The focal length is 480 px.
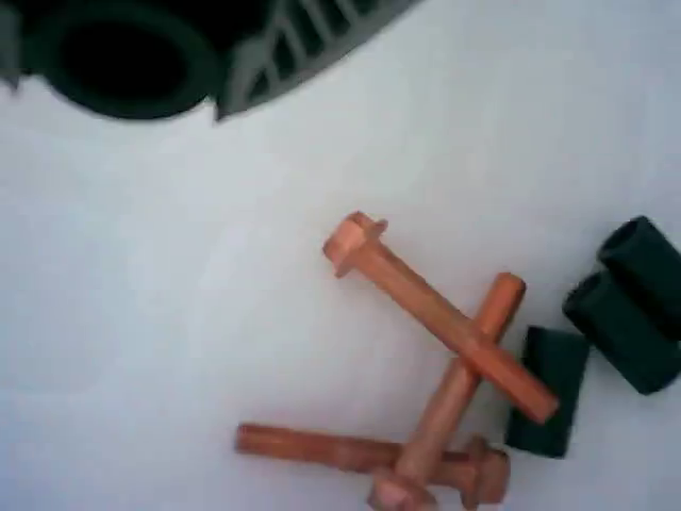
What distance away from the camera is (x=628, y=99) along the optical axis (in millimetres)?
263

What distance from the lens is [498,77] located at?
0.261m

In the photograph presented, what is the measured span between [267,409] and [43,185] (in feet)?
0.548

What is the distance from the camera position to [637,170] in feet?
0.860

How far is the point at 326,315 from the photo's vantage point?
25.8 centimetres

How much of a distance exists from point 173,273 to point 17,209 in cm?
9.0

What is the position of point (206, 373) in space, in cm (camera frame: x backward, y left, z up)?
(-25.3, 6.6, -6.5)

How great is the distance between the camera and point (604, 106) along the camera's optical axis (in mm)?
262

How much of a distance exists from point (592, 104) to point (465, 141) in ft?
0.234

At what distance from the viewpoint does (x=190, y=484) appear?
0.253m

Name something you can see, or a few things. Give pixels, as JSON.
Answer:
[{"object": "black sleeve", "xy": [112, 64]}]

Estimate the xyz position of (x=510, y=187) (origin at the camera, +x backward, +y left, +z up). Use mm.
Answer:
(-261, -95, 32)

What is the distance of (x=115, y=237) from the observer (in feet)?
0.835

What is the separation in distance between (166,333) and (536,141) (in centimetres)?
22.2

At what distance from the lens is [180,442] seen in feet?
0.832
